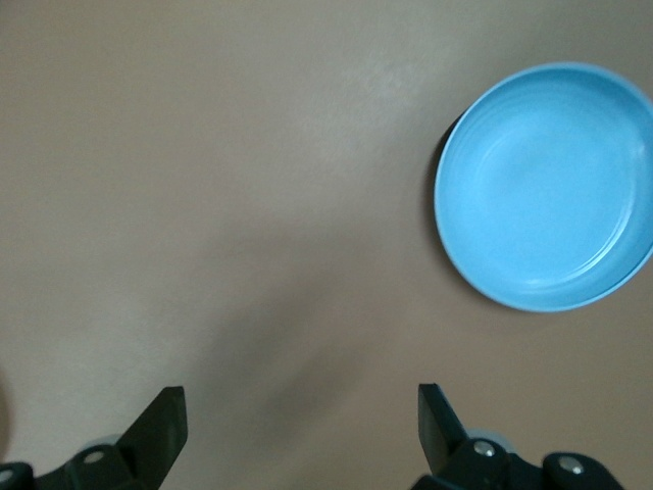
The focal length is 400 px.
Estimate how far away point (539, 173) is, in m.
0.334
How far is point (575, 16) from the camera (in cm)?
32.5
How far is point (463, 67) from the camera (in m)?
0.327
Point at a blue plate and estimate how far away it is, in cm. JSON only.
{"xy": [545, 176], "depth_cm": 33.4}
